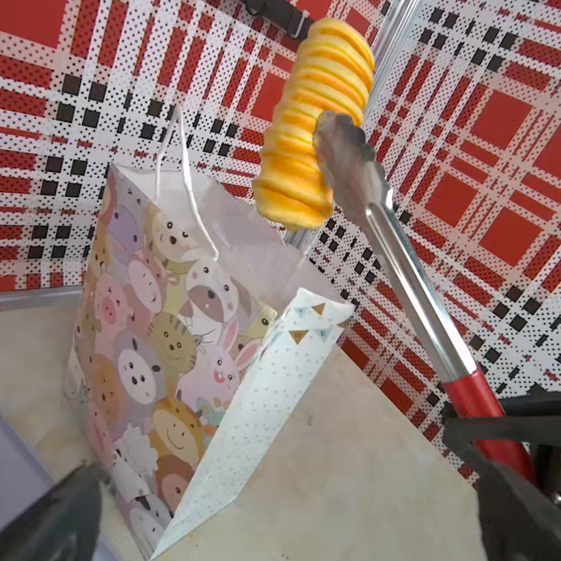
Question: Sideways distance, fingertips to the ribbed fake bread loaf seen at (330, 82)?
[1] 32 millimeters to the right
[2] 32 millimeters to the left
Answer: 1

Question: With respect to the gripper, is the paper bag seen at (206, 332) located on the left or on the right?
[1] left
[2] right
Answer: 1

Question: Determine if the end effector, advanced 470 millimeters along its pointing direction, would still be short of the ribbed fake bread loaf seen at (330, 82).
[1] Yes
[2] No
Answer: 2

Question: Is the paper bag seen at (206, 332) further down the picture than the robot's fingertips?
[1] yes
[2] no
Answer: 2

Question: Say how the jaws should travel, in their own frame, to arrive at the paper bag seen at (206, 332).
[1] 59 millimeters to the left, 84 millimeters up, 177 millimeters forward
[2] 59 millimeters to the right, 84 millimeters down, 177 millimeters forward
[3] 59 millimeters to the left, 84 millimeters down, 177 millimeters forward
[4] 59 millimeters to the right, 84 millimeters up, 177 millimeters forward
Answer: 3

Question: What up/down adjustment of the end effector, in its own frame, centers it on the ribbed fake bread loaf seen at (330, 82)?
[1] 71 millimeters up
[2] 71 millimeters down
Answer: 1

